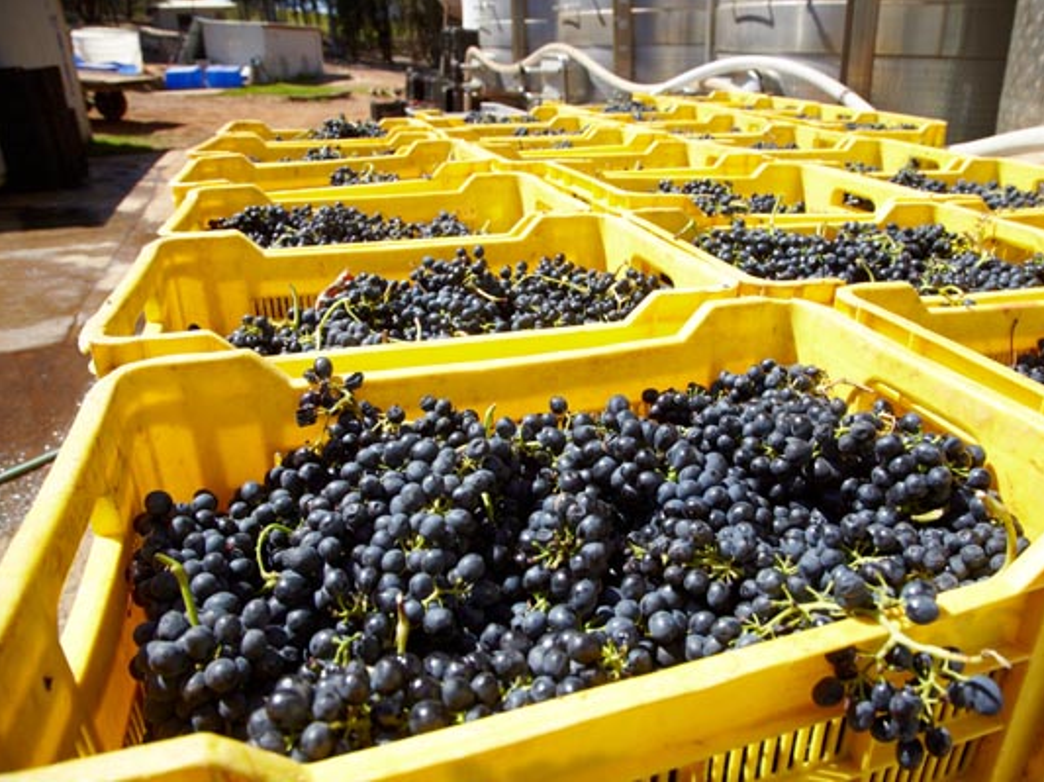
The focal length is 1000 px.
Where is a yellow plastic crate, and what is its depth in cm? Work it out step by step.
Pixel: (269, 291)
Opposite edges: (81, 332), (721, 273)
Span in the image = sqrt((721 - 81)**2 + (332 - 273)**2) = 643 px
Actual span ~ 52.5 cm
Depth = focal length * actual span / span in the image = 1000 * 52.5 / 643 = 81.6 cm
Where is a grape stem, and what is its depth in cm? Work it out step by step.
Pixel: (931, 649)
Opposite edges: (876, 620), (1009, 665)
Span in the image = sqrt((1009 - 876)**2 + (665 - 620)**2) = 140 px
Actual span ~ 7.1 cm
Depth = focal length * actual span / span in the image = 1000 * 7.1 / 140 = 50.7 cm
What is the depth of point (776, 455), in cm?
62.7
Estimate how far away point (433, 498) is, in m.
0.581
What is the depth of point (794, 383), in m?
0.684
